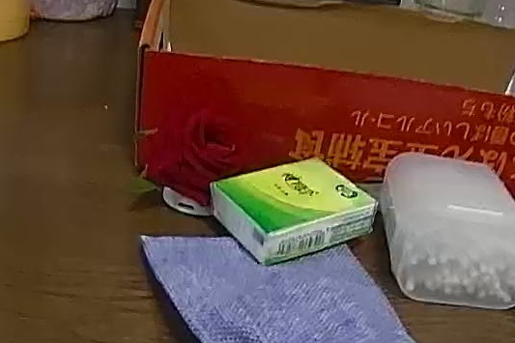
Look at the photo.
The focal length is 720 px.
**The red cardboard box at <363, 115> sits toward which compass direction, west or east, if this photo was taken with the camera level and looking south?**
west

**If the robot turns its camera a little to the right, does the red cardboard box at <363, 115> move toward the middle of the view?**
yes

